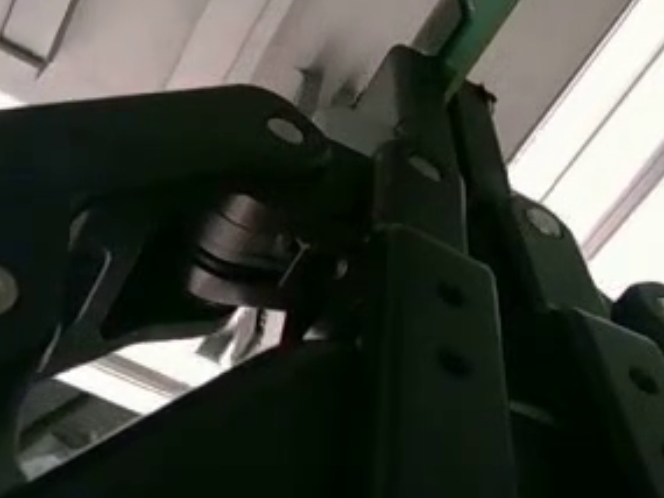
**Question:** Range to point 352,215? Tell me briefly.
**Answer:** Looks like 119 millimetres.

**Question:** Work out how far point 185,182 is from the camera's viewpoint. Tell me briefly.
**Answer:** Looks like 102 millimetres.

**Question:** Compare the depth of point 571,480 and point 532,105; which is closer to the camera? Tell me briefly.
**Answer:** Point 571,480 sits closer.

